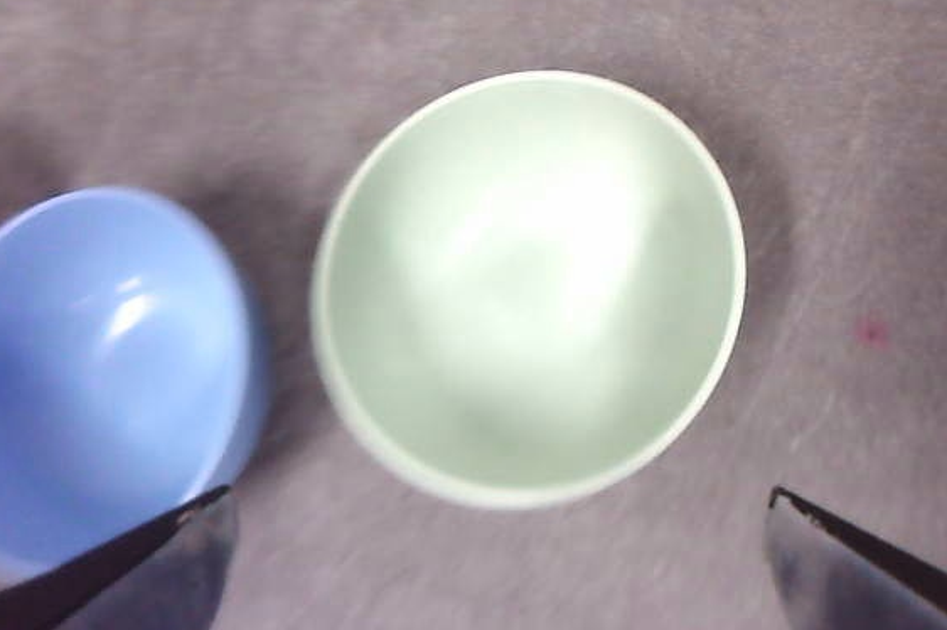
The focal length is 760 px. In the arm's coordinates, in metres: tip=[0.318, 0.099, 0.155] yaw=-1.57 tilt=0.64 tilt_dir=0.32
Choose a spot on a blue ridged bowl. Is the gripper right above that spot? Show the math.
Blue ridged bowl: pixel (96, 371)
Spot straight below the gripper: (590, 524)
Gap right in the image: about -0.210 m
Gap up in the image: about 0.062 m
Image right, in the arm's axes = (cos(yaw), sin(yaw)) = (cos(-1.57), sin(-1.57)) = (0.001, -1.000)
Image up, in the arm's axes = (-sin(yaw), cos(yaw)) = (1.000, 0.001)
Move = gap right * image right + gap up * image up = -0.210 * (0.001, -1.000) + 0.062 * (1.000, 0.001) = (0.062, 0.210) m
New position = tip + move = (0.318, 0.099) + (0.062, 0.210) = (0.380, 0.309) m
Distance to move = sqrt(0.062^2 + 0.210^2) = 0.219 m
Lined up (within 0.02 m)? 0.219 >= 0.02, so no
